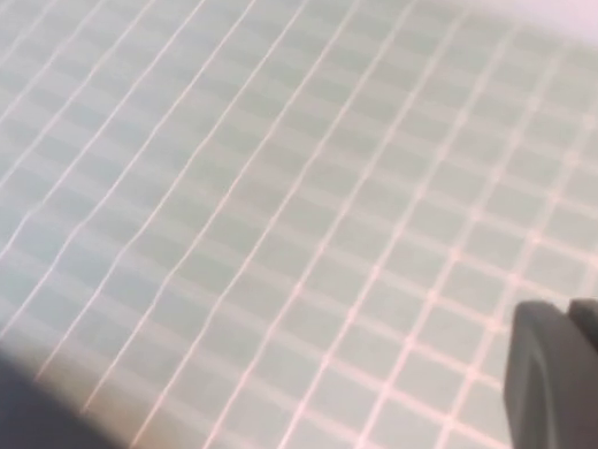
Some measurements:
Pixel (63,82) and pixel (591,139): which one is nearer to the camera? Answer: pixel (591,139)
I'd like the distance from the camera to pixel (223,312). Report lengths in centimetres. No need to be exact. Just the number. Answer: 55
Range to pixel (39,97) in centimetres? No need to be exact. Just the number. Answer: 69
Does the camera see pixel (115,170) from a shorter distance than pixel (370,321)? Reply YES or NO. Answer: NO
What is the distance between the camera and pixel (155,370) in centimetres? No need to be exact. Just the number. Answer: 53
